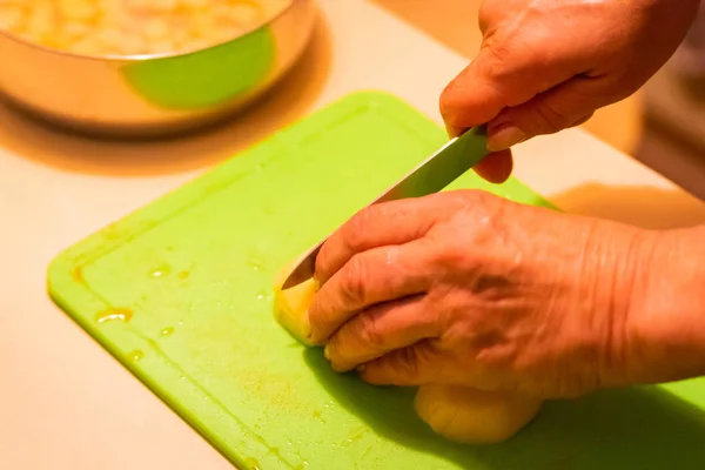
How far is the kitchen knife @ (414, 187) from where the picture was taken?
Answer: That's 464 millimetres.
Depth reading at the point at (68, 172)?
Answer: 532 millimetres.
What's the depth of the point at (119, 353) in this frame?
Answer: About 462 millimetres from the camera.
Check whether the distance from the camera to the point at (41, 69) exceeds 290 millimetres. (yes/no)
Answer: yes
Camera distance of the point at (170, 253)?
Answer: Estimated at 497 millimetres.
